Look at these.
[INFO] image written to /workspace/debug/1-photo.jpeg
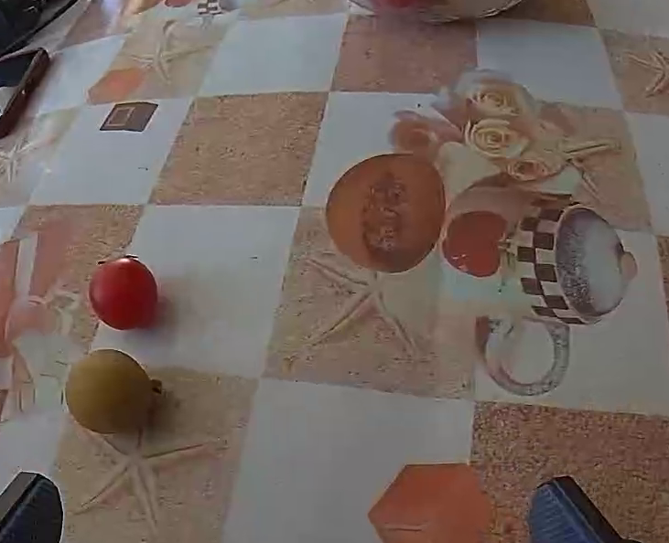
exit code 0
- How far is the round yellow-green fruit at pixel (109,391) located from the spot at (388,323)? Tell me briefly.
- Somewhere around 3.4 in.
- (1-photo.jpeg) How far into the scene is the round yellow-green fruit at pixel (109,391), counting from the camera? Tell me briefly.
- That's 5.9 in.
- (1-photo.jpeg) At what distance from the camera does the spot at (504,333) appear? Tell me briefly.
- I'd estimate 6.4 in.
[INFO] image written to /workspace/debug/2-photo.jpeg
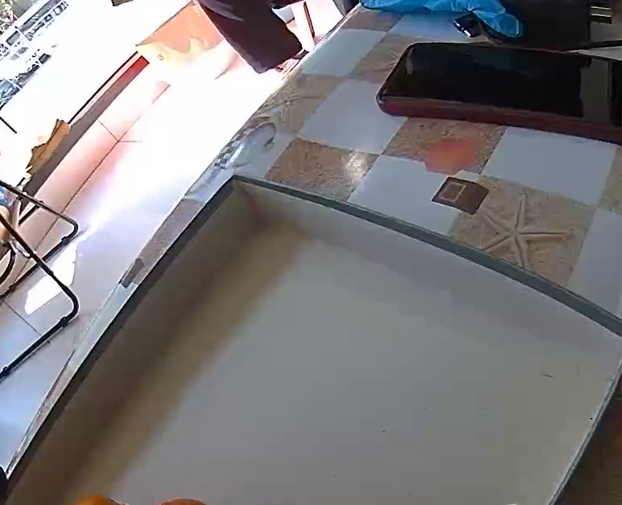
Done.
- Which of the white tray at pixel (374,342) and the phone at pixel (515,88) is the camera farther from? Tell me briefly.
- That would be the phone.
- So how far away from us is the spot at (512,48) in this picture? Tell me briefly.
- I'd estimate 11.4 in.
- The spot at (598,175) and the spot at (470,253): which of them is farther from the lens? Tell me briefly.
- It's the spot at (598,175).
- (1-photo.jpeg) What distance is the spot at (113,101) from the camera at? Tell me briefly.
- It's 10.1 in away.
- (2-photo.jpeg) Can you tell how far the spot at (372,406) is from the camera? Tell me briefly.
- Estimated at 7.5 in.
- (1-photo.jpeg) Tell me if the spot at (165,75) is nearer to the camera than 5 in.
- no
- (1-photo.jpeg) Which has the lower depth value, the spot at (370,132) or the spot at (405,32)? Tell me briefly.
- The spot at (370,132).
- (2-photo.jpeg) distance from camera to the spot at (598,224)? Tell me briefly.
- The camera is 7.9 in from the spot at (598,224).
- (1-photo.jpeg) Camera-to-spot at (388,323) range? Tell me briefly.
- Roughly 6.7 in.
